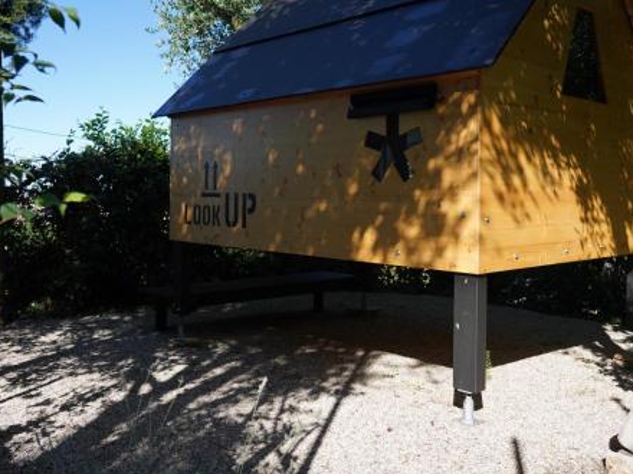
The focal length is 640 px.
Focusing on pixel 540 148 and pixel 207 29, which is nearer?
pixel 540 148

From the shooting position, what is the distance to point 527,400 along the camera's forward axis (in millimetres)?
6329

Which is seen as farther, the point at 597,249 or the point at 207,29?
the point at 207,29

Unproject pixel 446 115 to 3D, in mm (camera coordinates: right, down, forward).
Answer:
(1172, -1096, 5719)

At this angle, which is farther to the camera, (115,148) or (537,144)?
(115,148)

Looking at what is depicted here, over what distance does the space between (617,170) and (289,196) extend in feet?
12.6

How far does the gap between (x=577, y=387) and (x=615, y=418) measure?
1007 mm

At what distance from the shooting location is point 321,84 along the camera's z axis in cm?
671

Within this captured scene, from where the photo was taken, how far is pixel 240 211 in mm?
8036

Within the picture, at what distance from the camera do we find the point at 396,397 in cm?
637

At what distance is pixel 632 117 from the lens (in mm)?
7687

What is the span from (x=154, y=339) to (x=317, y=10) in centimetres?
499

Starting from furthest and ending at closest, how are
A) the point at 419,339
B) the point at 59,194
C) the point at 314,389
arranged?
the point at 59,194, the point at 419,339, the point at 314,389

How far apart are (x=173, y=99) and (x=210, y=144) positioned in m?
1.14

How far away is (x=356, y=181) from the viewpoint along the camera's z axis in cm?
657

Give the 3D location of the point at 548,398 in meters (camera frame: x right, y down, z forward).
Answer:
(2.27, 1.58, 6.37)

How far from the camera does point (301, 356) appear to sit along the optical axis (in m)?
7.95

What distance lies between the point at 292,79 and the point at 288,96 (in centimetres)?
31

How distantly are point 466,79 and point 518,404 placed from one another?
3096 mm

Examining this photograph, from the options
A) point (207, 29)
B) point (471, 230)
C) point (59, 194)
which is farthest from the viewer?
point (207, 29)

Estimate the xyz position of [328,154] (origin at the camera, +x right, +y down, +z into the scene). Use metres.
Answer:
(0.13, -0.89, 6.85)

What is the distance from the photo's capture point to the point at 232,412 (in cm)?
576

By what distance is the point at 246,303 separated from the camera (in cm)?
1230
